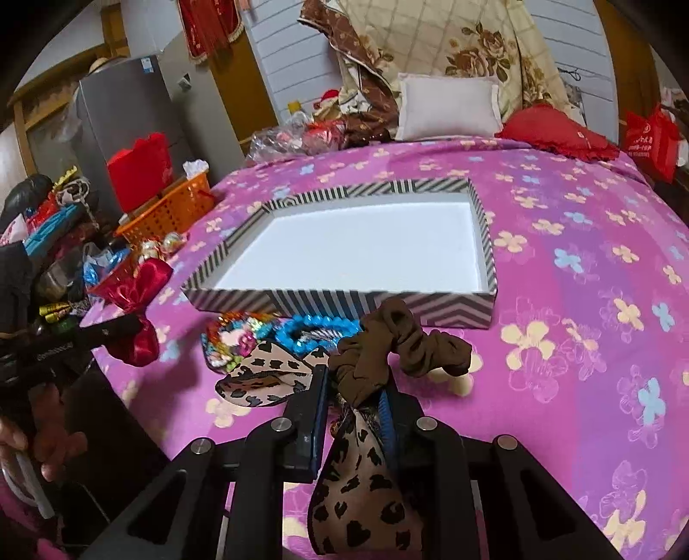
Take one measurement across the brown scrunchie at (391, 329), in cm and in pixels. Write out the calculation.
True size ≈ 5.1 cm
Opposite edges: (328, 366), (440, 332)
Size in the image = √((440 - 328)² + (366 - 332)²) = 117 px
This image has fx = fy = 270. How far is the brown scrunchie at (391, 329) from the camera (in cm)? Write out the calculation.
Distance from the camera = focal length · true size / size in the image = 270 · 5.1 / 117 = 11.8 cm
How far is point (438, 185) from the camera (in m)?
0.320
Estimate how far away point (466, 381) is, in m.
0.159
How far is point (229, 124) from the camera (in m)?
1.243
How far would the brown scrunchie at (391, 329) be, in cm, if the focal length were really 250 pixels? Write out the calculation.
Distance from the camera = focal length · true size / size in the image = 250 · 5.1 / 117 = 10.9 cm
